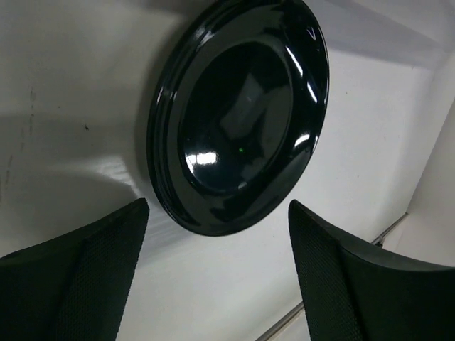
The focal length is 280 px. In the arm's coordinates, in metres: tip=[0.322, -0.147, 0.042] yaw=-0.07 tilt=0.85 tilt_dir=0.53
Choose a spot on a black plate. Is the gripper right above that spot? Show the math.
Black plate: pixel (239, 104)
Where the gripper would land: (194, 190)
Offset right in the image ~ 0.036 m
Offset up in the image ~ 0.045 m
Image right, in the arm's axes = (cos(yaw), sin(yaw)) = (cos(-0.07), sin(-0.07)) = (0.998, -0.070)
Image up, in the arm's axes = (-sin(yaw), cos(yaw)) = (0.070, 0.998)
Move = offset right * image right + offset up * image up = 0.036 * (0.998, -0.070) + 0.045 * (0.070, 0.998) = (0.039, 0.042) m
Goal = tip + move = (0.322, -0.147) + (0.039, 0.042) = (0.361, -0.105) m
Distance to move = sqrt(0.039**2 + 0.042**2) = 0.057 m
Lined up (within 0.02 m)? 0.057 >= 0.02, so no
